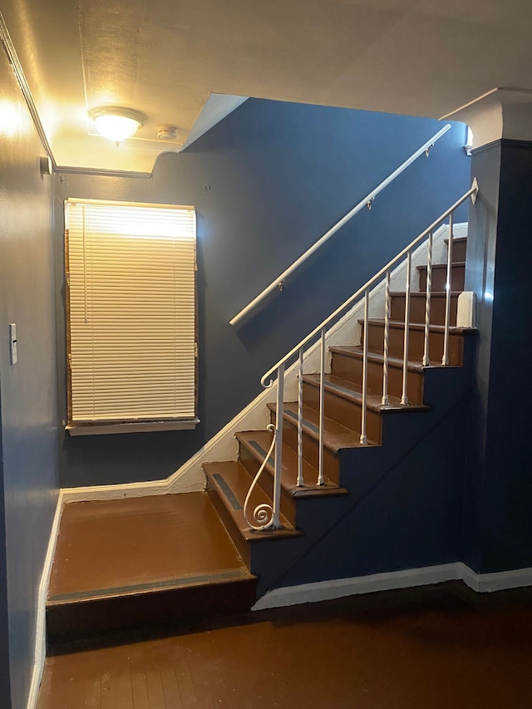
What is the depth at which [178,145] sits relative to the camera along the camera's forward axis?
9.85ft

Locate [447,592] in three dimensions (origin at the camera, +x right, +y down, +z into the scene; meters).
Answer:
(0.91, 1.20, 2.59)

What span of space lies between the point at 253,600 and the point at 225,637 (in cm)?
21

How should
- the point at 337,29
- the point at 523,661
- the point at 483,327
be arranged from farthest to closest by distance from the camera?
the point at 483,327, the point at 523,661, the point at 337,29

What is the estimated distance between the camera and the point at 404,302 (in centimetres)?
340

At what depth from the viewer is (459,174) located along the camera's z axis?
12.4 feet

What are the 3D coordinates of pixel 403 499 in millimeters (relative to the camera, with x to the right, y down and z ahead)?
(687, 722, 2576)

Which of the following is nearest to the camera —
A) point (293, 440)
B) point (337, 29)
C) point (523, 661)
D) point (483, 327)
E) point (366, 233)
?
point (337, 29)

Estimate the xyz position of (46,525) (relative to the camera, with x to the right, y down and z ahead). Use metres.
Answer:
(-1.01, 0.79, 2.39)

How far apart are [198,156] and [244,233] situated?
1.77ft

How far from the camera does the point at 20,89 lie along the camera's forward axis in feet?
5.90

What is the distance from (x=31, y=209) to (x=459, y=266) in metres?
2.39

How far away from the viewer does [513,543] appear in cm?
263

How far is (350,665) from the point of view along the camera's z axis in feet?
6.71

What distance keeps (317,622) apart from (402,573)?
556 mm

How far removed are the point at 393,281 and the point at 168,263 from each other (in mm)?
1628

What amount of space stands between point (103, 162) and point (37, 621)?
2.38 meters

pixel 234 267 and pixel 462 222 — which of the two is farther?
pixel 462 222

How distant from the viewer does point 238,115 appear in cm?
324

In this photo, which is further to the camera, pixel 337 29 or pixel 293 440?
pixel 293 440

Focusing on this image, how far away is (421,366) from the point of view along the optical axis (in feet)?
8.46

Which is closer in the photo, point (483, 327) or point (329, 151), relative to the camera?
point (483, 327)

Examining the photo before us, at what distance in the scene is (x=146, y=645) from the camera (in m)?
2.14
